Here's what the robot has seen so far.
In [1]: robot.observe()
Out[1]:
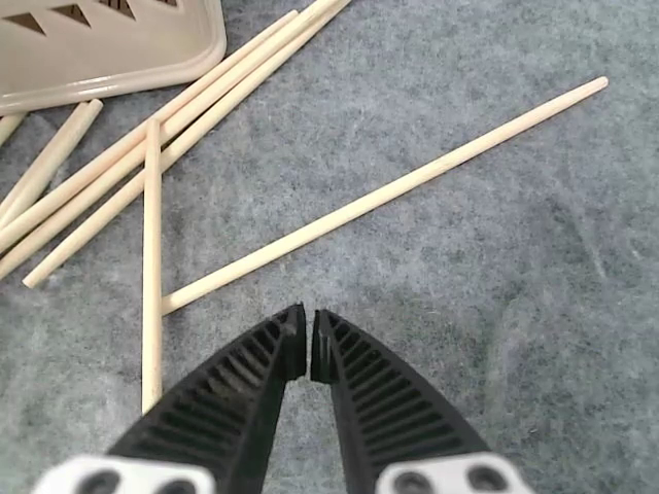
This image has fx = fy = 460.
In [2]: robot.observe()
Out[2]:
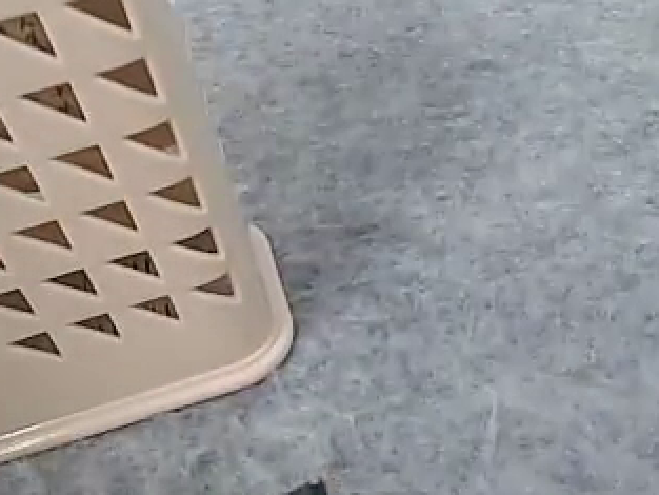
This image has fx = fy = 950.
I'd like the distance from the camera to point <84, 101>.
21.2 centimetres.
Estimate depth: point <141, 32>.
20.8 centimetres.
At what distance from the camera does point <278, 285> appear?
27.4 centimetres.
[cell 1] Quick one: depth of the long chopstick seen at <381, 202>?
17.0 centimetres.
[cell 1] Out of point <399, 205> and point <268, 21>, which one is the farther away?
Point <268, 21>.
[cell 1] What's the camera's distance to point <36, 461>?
14.3 centimetres.
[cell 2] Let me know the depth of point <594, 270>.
25.8 centimetres.
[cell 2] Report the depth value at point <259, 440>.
23.9 centimetres.
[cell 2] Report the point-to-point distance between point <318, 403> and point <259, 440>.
1.8 centimetres.
